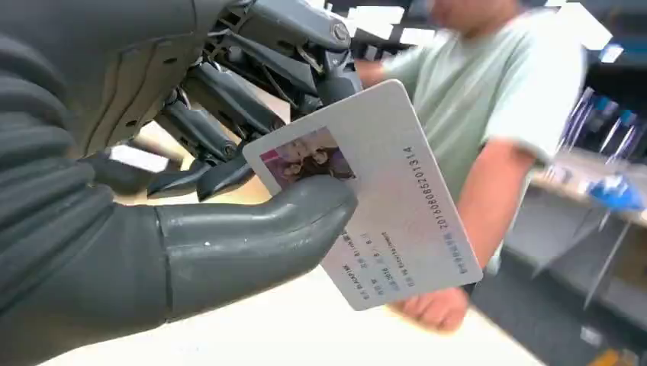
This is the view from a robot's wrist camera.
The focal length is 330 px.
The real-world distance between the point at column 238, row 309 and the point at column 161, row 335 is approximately 135 millimetres.
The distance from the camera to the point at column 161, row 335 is 408 millimetres.
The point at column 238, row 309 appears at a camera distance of 525 millimetres.
